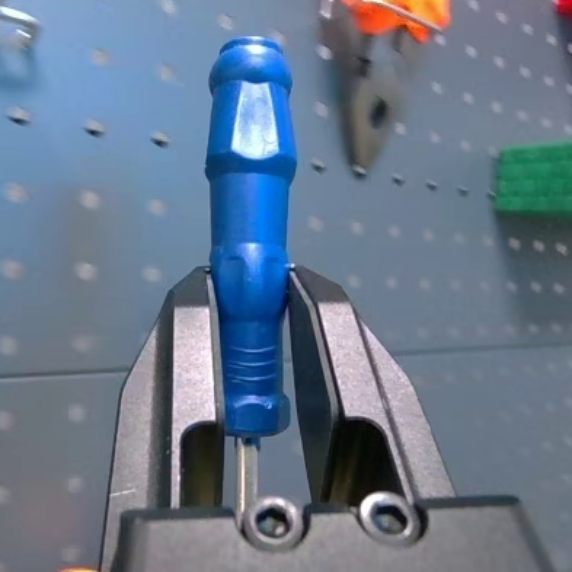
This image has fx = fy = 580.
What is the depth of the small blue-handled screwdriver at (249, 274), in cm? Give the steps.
Real size ~ 1.6 cm
Endpoints: (211, 274), (287, 274)
Size in pixels = 287 - 211 = 76 px
Distance = focal length * real size / size in pixels = 580 * 1.6 / 76 = 12.2 cm
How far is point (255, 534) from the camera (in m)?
0.062
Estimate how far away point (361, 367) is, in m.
0.094
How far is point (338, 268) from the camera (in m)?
0.260
